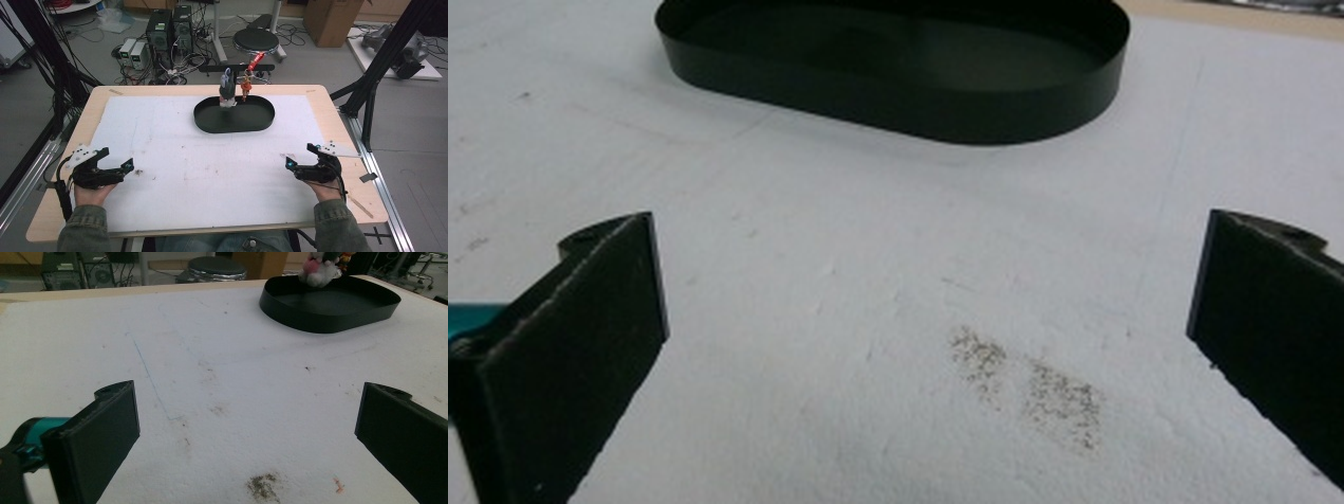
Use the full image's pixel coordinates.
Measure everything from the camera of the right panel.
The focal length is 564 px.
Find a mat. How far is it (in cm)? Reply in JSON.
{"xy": [836, 290], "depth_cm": 21.3}
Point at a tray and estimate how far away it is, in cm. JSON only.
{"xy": [901, 97], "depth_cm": 27.4}
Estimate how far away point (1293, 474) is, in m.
0.149
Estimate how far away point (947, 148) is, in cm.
27.4
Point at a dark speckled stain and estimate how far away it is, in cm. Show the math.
Pixel: (1022, 378)
Edge pixels: (954, 357), (1097, 425)
Size in pixels = sqrt((1097 - 954)**2 + (425 - 357)**2) = 158 px
Real size ~ 4.6 cm
Depth = focal length * real size / size in pixels = 564 * 4.6 / 158 = 16.4 cm
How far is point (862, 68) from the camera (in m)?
0.342
